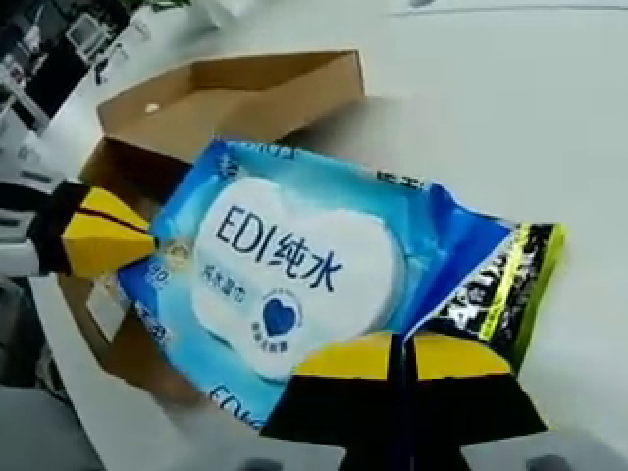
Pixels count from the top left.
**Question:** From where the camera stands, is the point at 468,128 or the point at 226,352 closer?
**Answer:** the point at 226,352

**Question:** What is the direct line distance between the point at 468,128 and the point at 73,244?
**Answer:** 26.2 cm

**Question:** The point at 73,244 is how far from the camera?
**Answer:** 17.9 cm

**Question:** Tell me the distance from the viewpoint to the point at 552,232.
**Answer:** 20.2 cm

